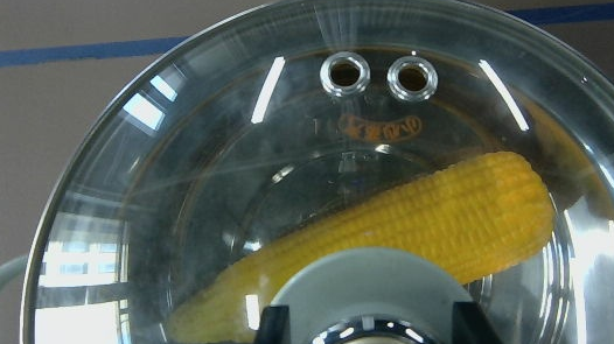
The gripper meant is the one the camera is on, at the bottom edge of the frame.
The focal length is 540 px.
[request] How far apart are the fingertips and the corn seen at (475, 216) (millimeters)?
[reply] 82 millimeters
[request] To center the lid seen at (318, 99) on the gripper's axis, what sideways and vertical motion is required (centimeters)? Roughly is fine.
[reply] 2 centimeters to the left, 7 centimeters up
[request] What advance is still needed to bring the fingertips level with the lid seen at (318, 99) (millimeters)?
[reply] 99 millimeters
